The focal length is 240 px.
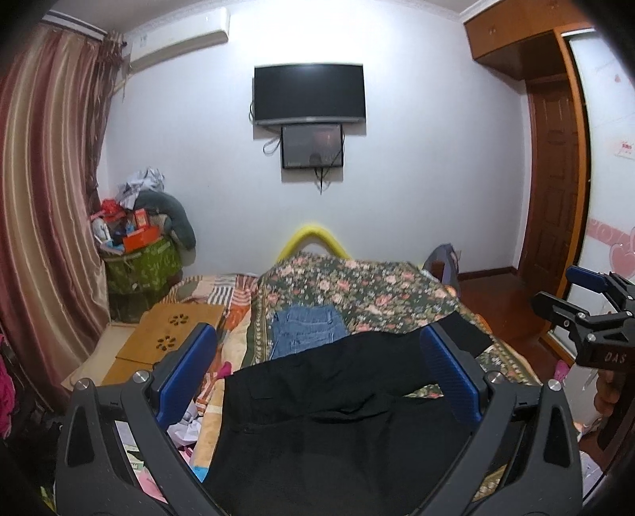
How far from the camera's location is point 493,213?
1.824 metres

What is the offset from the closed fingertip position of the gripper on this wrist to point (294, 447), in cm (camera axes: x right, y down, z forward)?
(-3.8, 26.6, 16.3)

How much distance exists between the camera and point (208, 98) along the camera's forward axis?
4.399ft

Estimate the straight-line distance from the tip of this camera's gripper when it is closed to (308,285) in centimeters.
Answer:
76.8

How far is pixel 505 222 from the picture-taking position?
1.866 m

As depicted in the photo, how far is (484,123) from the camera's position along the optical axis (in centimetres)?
152.0

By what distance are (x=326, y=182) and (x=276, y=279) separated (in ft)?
3.112

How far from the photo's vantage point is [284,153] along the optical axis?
1482 mm

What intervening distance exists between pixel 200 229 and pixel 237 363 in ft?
4.548

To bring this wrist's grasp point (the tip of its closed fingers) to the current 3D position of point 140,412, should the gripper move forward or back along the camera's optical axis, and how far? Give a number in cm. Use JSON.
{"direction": "back", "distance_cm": 8.4}

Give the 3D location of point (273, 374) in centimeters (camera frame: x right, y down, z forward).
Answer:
(-10.1, 26.2, 49.1)

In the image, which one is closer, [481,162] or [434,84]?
[434,84]

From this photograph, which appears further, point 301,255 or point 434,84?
point 434,84

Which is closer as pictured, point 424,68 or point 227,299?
point 227,299

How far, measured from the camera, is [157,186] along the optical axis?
144.0 centimetres

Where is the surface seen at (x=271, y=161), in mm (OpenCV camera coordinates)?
(-325, -651, 1562)

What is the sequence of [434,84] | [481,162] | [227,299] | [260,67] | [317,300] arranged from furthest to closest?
[481,162]
[434,84]
[260,67]
[227,299]
[317,300]

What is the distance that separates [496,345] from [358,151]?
1.456 metres

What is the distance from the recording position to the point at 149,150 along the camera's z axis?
1.409 metres

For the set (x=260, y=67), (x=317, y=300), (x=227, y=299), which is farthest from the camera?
(x=260, y=67)

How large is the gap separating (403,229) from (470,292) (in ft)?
2.700

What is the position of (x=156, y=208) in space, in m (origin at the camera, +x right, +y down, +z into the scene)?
(-1.110, -0.326, 1.376)

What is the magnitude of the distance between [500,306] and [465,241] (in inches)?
26.22

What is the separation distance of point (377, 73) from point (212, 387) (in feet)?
6.574

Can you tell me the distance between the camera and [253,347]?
0.672 metres

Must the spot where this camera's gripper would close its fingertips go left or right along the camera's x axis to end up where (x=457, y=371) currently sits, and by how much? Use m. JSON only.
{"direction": "right", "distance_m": 0.051}

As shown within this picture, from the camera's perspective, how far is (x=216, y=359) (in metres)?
0.678
